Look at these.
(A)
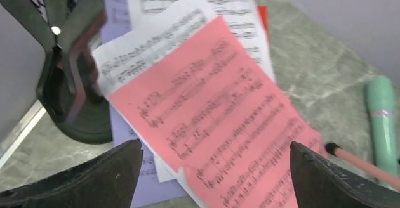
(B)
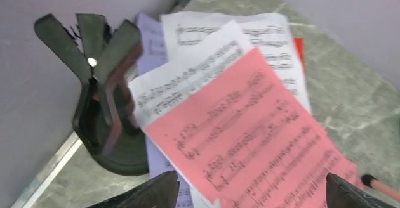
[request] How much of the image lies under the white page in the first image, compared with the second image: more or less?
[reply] More
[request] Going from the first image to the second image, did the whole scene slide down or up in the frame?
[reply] Down
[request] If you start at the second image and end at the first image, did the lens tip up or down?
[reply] Down
